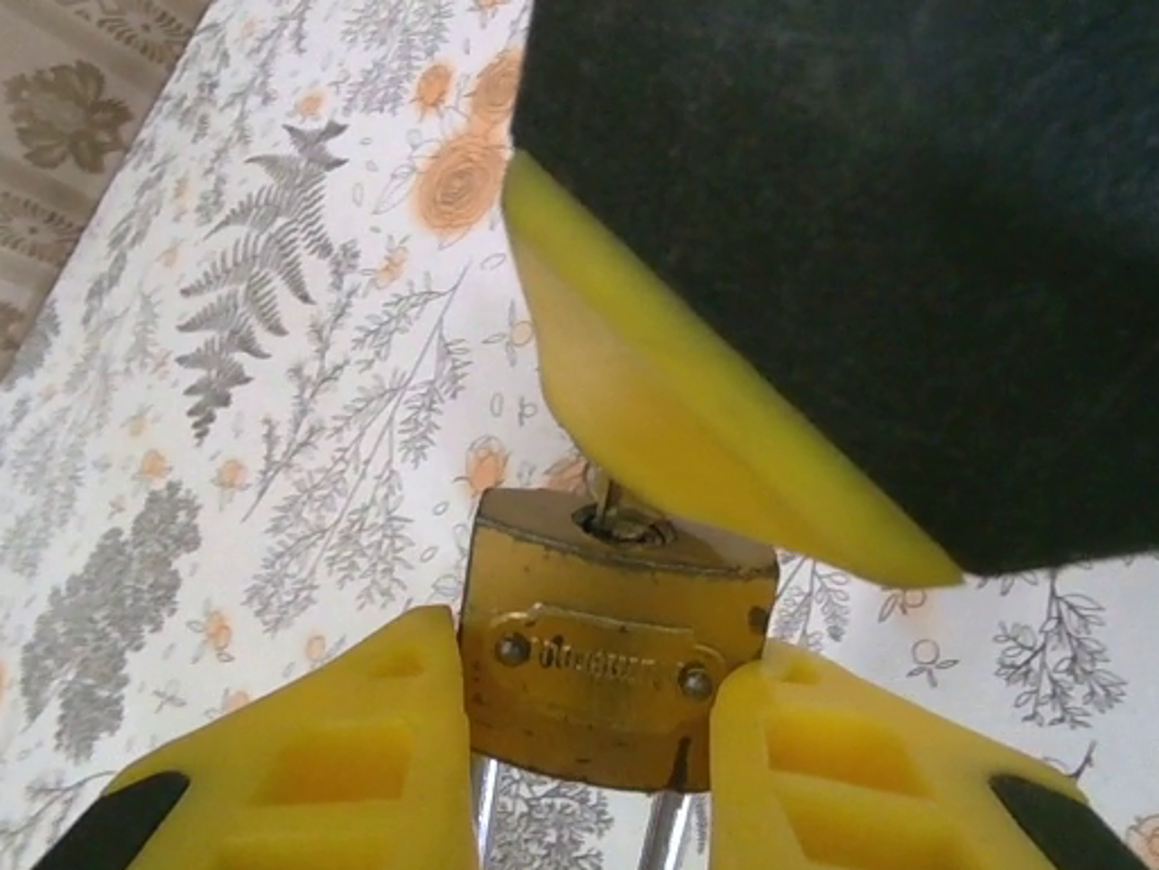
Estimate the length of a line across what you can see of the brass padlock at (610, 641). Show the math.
Physical size ≈ 2.6 cm
Edge pixels: (462, 608), (731, 669)
Size in pixels = √((731 − 462)² + (669 − 608)²) = 276 px
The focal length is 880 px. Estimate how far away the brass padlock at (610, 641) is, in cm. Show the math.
Distance = focal length × physical size ÷ size in pixels = 880 × 2.6 ÷ 276 = 8.3 cm
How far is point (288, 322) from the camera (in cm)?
37.7
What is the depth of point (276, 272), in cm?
39.3
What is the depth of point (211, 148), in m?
0.462
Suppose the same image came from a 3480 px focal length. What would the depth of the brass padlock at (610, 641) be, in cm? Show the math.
Distance = focal length × physical size ÷ size in pixels = 3480 × 2.6 ÷ 276 = 32.8 cm
